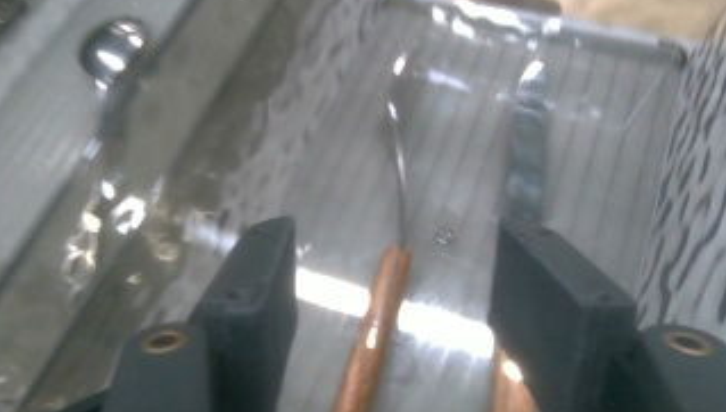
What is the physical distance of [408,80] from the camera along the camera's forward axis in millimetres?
246

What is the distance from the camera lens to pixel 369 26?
25.7cm

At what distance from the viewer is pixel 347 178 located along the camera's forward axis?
22.4 cm

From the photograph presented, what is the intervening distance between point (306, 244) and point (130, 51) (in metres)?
0.158

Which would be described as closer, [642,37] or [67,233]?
[67,233]

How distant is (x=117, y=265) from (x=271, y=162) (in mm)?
81

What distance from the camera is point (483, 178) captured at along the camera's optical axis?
0.715 ft

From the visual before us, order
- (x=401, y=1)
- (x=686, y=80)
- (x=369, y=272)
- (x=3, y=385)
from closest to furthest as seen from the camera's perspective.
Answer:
(x=3, y=385) < (x=369, y=272) < (x=686, y=80) < (x=401, y=1)

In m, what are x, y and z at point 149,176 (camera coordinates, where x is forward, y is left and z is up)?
(0.178, 0.078, 0.011)

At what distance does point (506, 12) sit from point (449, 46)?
3.5cm

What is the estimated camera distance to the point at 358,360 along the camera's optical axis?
0.182m

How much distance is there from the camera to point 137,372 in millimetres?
60

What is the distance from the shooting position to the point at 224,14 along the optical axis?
0.193 metres

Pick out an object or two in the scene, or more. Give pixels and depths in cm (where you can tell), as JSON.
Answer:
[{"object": "clear smoky bin", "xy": [599, 33]}, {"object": "wooden-handled utensil", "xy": [369, 358], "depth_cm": 18.2}, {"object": "shiny spoon bowl", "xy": [112, 51], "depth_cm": 27.3}]

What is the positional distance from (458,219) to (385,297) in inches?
1.84

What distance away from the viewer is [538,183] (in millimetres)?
214

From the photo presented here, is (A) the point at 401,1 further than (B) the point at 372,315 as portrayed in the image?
Yes

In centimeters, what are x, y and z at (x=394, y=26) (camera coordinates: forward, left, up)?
(26.2, -1.7, 9.4)
